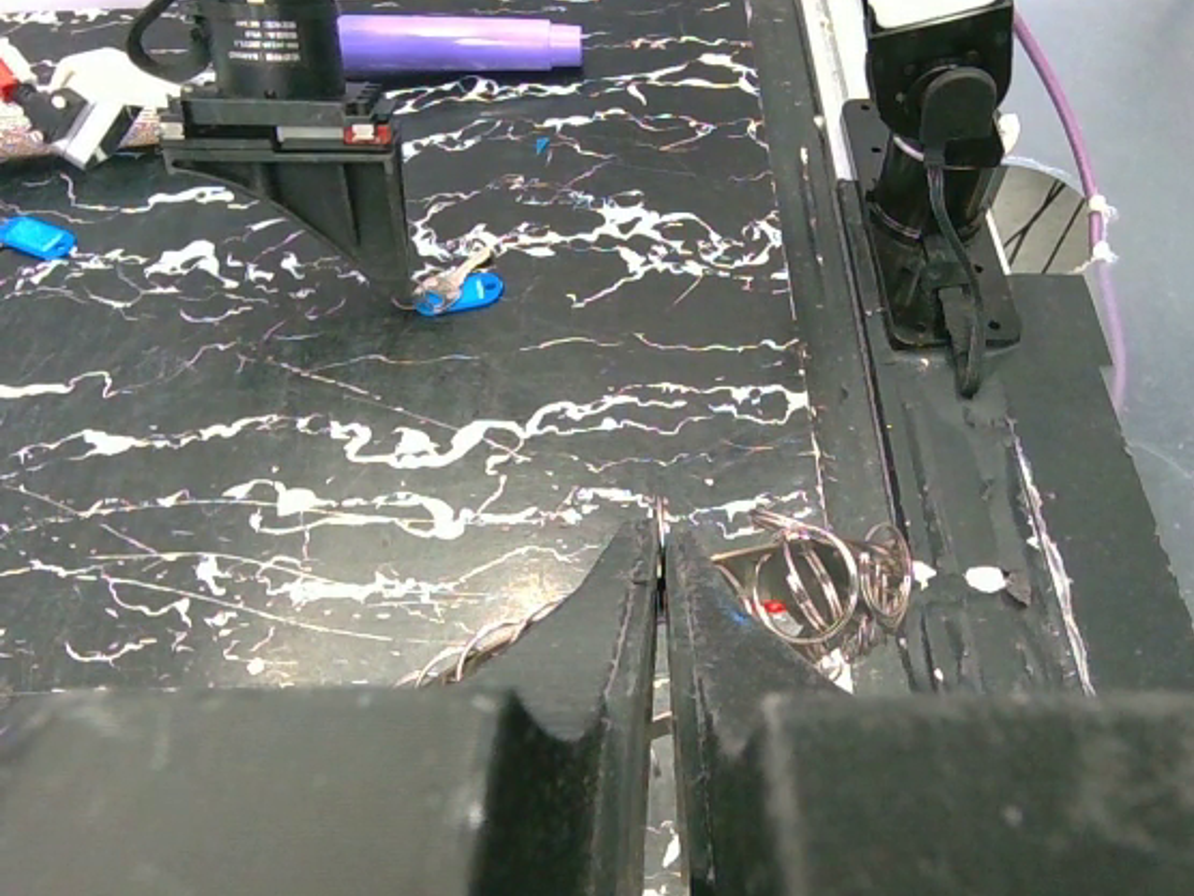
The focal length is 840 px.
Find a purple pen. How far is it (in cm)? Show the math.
Position in the image: (462, 39)
Opposite edges: (459, 18), (459, 71)
Size in the image = 71 − 18 = 53 px
Actual size ≈ 3.3 cm
Distance = focal length × actual size / size in the image = 840 × 3.3 / 53 = 52.3 cm
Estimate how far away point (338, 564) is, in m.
0.39
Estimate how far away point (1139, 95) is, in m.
0.56
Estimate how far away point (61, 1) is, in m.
0.63
